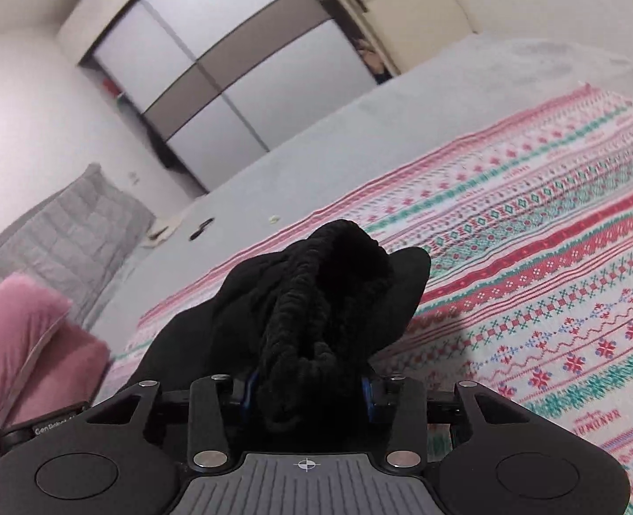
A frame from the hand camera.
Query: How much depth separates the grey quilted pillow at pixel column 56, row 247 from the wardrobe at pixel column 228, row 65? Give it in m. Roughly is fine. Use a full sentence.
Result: Depth-wise, the wardrobe at pixel column 228, row 65 exceeds the grey quilted pillow at pixel column 56, row 247 by 0.6 m.
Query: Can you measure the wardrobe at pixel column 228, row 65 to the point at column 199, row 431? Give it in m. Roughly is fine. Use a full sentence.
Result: The vector from the wardrobe at pixel column 228, row 65 to the point at column 199, row 431 has a length of 2.2 m.
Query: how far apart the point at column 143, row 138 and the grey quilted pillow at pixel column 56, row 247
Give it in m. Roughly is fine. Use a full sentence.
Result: The distance of the point at column 143, row 138 from the grey quilted pillow at pixel column 56, row 247 is about 1.3 m.
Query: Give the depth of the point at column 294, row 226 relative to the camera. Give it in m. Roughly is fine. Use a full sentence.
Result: The z-distance from the camera to the point at column 294, row 226 is 0.6 m.
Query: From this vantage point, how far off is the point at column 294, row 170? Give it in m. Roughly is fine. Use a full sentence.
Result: The scene depth at the point at column 294, row 170 is 0.9 m.
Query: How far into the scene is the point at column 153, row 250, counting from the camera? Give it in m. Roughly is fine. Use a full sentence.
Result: From where the picture was taken, the point at column 153, row 250 is about 1.5 m away.
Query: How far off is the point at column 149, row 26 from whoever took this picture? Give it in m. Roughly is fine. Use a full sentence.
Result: The estimated depth of the point at column 149, row 26 from the camera is 1.6 m.
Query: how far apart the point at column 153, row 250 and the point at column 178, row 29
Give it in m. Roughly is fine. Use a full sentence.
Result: The point at column 178, row 29 lies at a distance from the point at column 153, row 250 of about 1.5 m.
